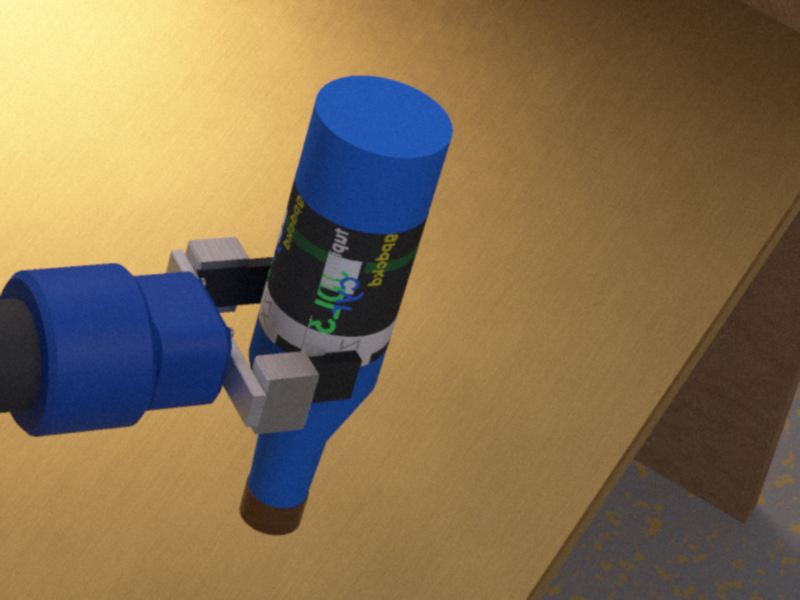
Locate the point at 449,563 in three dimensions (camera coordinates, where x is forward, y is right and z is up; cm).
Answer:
(149.0, 2.7, -14.4)

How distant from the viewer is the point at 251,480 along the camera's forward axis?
127.4 cm

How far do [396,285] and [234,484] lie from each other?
13.84 inches

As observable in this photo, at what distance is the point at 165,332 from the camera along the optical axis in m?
1.159

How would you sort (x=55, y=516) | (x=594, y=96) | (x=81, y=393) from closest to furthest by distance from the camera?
(x=81, y=393), (x=55, y=516), (x=594, y=96)

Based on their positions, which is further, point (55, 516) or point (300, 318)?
point (55, 516)

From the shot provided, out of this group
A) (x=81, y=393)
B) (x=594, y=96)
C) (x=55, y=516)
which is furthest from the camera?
(x=594, y=96)

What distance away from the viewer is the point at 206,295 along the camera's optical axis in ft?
3.889

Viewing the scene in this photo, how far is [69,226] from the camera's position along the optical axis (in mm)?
1580

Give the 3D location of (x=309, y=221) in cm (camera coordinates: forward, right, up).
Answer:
(116.5, -3.9, 3.3)

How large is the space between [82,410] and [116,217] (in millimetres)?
449

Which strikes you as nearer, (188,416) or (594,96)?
(188,416)

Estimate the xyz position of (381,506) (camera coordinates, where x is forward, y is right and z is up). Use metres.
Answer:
(1.505, -0.010, -0.114)

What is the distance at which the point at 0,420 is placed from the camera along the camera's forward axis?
1.524 m

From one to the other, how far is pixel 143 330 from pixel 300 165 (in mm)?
98

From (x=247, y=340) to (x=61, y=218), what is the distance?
5.28 inches

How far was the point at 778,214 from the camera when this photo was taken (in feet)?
5.219

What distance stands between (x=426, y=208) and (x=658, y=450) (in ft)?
3.614

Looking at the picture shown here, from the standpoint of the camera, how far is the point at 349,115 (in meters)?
1.151

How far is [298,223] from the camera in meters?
1.171

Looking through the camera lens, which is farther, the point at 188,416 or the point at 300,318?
the point at 188,416

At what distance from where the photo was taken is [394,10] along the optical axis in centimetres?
164.9
